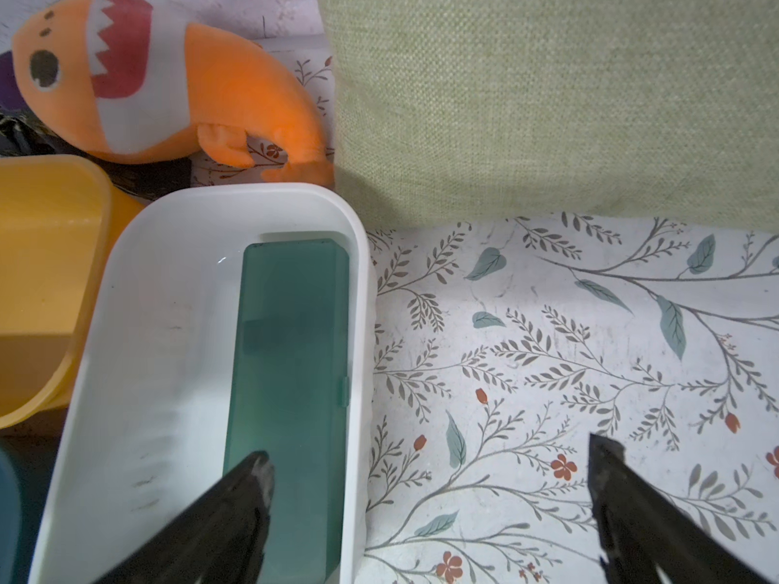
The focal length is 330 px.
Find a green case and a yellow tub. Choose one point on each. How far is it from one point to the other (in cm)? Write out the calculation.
Green case: pixel (290, 392), depth ≈ 20.1 cm
Yellow tub: pixel (50, 213), depth ≈ 28.0 cm
Gap in the image plane ≈ 26.8 cm
Depth gap = 28.0 − 20.1 = 7.9 cm
Distance = √(gap in the image plane² + depth gap²) = √(26.8² + 7.9²) = 27.9 cm
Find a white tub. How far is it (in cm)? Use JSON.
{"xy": [140, 453], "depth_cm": 22.1}
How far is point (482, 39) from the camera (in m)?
0.13
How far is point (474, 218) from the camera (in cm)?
22.0
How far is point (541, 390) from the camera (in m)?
0.22
